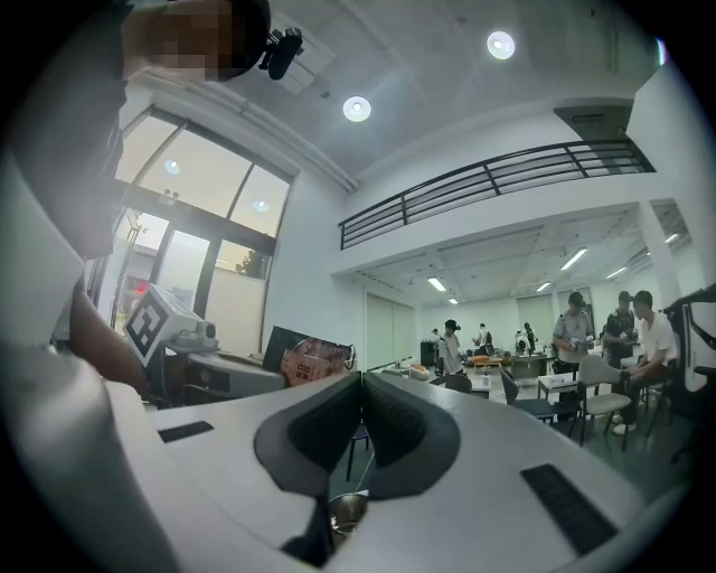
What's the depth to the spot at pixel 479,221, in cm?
It's roughly 212.3 cm from the lens.
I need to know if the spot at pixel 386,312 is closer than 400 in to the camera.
yes
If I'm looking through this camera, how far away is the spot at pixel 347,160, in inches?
I'd estimate 156.0 in.
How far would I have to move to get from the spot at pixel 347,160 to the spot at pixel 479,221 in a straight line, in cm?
Approximately 372.2 cm.
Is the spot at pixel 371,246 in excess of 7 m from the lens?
no
